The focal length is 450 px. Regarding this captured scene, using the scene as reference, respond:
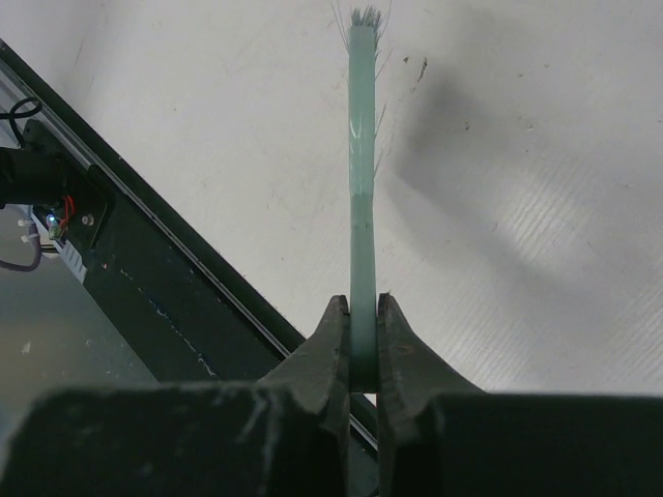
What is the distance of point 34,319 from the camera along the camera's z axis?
2.052 ft

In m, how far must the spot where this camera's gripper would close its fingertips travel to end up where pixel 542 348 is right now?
0.193

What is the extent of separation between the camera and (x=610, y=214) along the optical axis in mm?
261

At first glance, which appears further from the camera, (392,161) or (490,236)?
(392,161)

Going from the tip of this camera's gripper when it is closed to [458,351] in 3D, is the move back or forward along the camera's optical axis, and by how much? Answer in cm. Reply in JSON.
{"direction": "forward", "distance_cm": 16.7}

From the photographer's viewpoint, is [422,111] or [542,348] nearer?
[542,348]

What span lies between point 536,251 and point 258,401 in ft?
0.946

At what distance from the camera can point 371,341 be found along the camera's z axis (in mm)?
108

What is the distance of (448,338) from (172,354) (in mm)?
297

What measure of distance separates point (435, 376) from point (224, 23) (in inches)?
17.23

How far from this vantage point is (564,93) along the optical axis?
274 millimetres

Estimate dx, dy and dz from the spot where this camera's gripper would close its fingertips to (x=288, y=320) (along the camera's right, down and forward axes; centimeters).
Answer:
(-4.9, 4.4, 24.6)

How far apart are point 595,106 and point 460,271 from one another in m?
0.137

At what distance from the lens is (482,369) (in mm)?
306

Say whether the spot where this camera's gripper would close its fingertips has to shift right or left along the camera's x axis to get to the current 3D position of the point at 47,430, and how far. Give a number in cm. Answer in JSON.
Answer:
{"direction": "left", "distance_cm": 3.3}

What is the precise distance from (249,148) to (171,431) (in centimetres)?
40.1

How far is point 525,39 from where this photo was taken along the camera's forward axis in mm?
286

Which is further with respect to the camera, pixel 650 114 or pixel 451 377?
pixel 650 114

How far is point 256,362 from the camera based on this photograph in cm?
42.1

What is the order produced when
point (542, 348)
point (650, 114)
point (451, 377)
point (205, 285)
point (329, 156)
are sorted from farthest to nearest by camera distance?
point (205, 285) → point (329, 156) → point (542, 348) → point (650, 114) → point (451, 377)

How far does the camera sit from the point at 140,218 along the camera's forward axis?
0.504 m

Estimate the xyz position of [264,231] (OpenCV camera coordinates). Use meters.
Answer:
(-0.059, -0.015, 0.408)

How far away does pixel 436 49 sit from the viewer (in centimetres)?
31.9

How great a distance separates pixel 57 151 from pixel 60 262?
137 mm

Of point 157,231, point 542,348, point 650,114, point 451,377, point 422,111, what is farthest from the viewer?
point 157,231

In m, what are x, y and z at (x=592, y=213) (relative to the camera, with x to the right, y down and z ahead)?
(0.164, -0.022, 0.267)

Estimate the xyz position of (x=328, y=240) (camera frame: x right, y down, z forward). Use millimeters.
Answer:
(-1, -6, 372)
